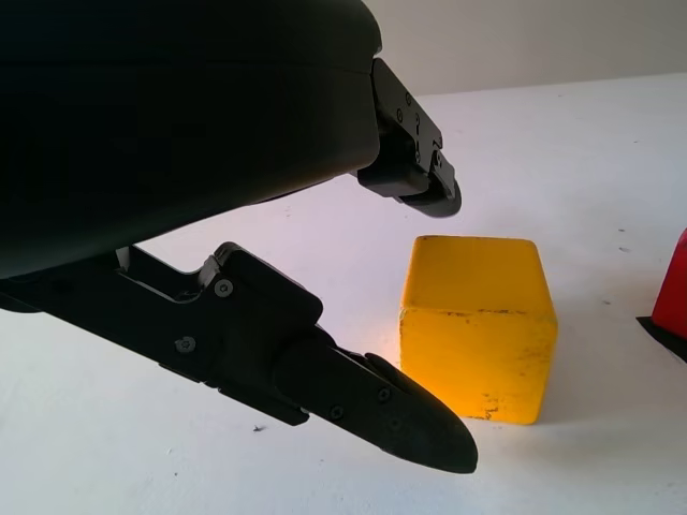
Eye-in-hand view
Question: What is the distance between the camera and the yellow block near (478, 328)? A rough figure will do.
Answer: 14 centimeters

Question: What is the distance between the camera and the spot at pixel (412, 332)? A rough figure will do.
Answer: 14 centimeters

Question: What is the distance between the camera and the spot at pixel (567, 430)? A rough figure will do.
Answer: 16 centimeters

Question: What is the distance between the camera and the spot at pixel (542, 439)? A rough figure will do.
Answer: 16 centimeters

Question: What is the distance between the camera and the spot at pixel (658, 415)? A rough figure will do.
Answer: 16 centimeters

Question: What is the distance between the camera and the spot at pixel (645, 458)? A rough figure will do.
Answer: 15 centimeters

